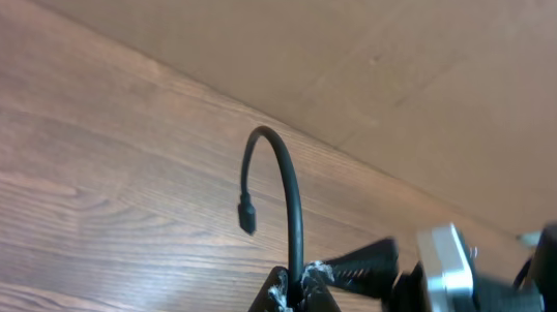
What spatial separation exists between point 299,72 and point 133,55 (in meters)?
0.28

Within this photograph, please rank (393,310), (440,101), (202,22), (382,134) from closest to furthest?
(393,310)
(202,22)
(440,101)
(382,134)

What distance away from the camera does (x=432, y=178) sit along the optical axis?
0.76 meters

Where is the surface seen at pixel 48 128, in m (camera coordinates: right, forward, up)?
(-0.305, 0.466, 0.036)

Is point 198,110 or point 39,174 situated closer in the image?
point 39,174

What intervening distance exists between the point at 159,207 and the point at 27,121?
20.0cm

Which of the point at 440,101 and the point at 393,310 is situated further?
the point at 440,101

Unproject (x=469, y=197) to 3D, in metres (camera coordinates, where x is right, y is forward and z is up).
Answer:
(0.473, 0.797, -0.104)

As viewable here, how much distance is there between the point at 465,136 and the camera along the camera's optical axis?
0.62 m

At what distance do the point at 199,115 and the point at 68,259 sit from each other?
0.938ft

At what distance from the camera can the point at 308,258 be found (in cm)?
57.5

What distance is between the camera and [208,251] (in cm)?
49.9

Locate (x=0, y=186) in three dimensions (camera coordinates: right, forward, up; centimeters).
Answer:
(-32.7, 41.5, -3.6)

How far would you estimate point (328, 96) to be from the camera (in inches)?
23.51

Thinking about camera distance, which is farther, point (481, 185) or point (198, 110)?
point (481, 185)

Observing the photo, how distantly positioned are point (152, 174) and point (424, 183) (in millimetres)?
598

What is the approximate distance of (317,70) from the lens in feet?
1.81

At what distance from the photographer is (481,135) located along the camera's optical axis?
23.98 inches

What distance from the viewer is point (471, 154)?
2.165 ft

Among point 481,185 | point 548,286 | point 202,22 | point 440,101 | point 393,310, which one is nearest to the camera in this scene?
point 548,286

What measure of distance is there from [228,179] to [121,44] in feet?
0.92

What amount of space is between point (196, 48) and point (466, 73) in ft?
1.41

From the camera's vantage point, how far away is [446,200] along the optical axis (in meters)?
0.83
